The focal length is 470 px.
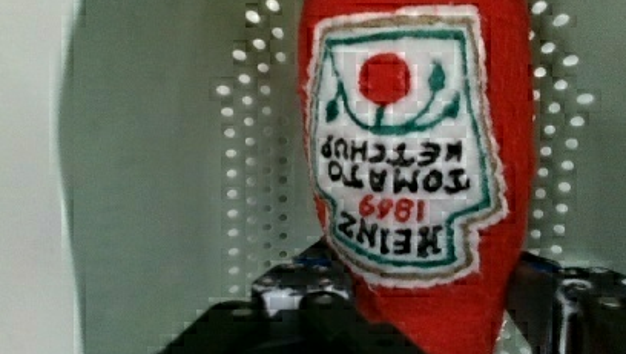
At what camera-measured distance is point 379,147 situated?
11.8cm

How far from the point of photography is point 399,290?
13.0 centimetres

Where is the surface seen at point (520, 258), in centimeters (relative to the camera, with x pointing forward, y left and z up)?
(14.7, -6.5, -2.5)

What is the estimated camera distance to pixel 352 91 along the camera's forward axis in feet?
0.383

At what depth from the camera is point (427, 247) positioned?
0.125m

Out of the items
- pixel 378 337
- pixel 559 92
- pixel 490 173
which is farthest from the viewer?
pixel 559 92

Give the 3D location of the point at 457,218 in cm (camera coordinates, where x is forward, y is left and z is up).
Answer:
(12.2, -3.8, -1.1)

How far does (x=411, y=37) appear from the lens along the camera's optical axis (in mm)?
110

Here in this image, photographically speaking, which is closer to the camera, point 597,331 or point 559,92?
point 597,331

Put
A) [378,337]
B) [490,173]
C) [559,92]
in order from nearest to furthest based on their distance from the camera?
[378,337], [490,173], [559,92]

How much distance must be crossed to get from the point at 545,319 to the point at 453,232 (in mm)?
36

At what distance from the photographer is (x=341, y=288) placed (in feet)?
0.394

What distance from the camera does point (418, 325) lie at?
5.21 inches

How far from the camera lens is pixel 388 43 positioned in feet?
0.365

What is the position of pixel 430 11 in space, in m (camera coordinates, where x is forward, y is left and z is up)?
(0.109, -0.027, 0.038)

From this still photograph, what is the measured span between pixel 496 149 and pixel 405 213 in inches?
1.09

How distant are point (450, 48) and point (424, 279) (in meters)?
0.061

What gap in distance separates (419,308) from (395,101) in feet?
0.190

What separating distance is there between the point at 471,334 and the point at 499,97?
0.219 feet

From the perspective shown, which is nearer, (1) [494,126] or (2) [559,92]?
(1) [494,126]

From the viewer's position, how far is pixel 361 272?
13.0 cm

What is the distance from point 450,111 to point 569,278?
58mm
